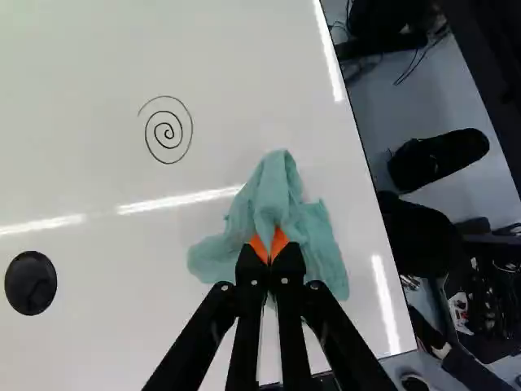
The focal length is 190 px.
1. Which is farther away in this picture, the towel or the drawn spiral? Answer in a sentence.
When the towel and the drawn spiral are compared by camera distance, the farther is the drawn spiral.
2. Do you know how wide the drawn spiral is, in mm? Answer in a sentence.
The breadth of the drawn spiral is about 70 millimetres.
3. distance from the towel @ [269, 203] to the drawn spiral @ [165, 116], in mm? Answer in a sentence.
The segment joining the towel @ [269, 203] and the drawn spiral @ [165, 116] has a length of 217 millimetres.
